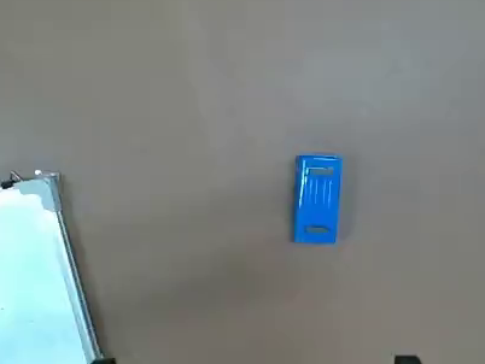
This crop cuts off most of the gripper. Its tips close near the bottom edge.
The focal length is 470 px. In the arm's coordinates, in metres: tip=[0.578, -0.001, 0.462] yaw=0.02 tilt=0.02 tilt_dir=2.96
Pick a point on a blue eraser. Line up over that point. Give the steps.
Blue eraser: at (317, 170)
Spot straight below the gripper: (286, 198)
Gap right in the picture ~ 0.039 m
Gap up in the picture ~ 0.038 m
Picture right, in the arm's axes = (cos(yaw), sin(yaw)) = (cos(0.02), sin(0.02)) = (1.000, 0.020)
Picture up, in the arm's axes = (-sin(yaw), cos(yaw)) = (-0.020, 1.000)
Move = gap right * picture right + gap up * picture up = 0.039 * (1.000, 0.020) + 0.038 * (-0.020, 1.000) = (0.038, 0.039) m
Target = tip + move = (0.578, -0.001) + (0.038, 0.039) = (0.616, 0.038) m
Distance to move = sqrt(0.038**2 + 0.039**2) = 0.054 m
Lined up to begin with (within 0.02 m)? 0.054 >= 0.02, so no
